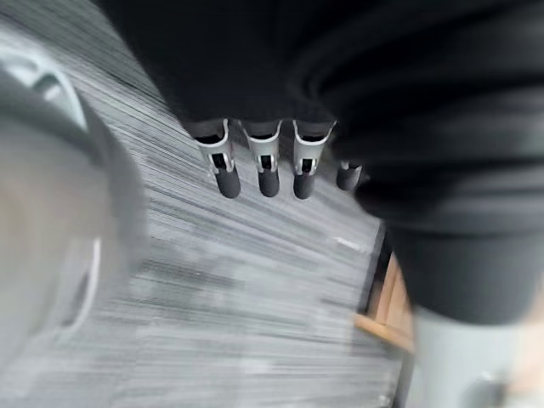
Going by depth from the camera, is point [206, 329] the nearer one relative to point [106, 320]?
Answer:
No
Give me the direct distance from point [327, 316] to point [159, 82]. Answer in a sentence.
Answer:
I get 0.812 meters.
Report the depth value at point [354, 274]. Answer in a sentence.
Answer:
It's about 0.841 meters away.
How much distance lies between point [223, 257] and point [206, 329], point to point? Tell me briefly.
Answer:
Looks like 0.163 meters.
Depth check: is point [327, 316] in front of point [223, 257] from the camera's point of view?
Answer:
No
